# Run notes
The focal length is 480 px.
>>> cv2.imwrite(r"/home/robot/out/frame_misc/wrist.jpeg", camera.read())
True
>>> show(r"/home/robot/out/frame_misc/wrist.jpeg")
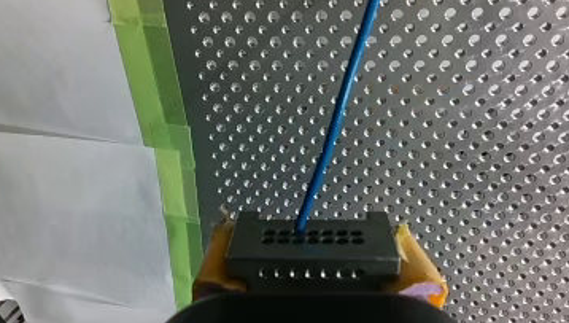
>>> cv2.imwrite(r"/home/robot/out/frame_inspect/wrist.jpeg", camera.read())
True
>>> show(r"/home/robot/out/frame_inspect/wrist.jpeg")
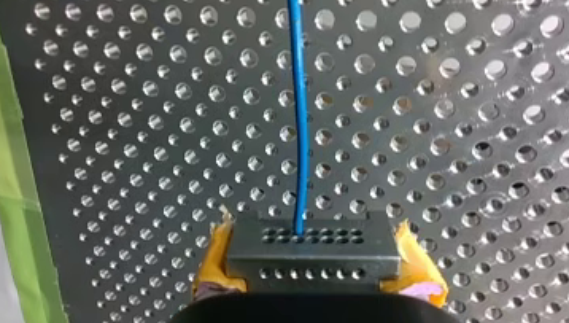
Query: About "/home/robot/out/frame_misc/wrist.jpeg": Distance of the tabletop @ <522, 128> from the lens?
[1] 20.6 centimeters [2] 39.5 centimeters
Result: 2
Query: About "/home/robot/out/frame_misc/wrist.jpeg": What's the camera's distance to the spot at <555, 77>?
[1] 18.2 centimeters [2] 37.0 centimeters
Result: 2
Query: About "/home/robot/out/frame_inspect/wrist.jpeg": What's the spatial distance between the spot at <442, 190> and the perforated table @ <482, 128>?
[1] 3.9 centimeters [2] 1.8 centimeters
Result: 1
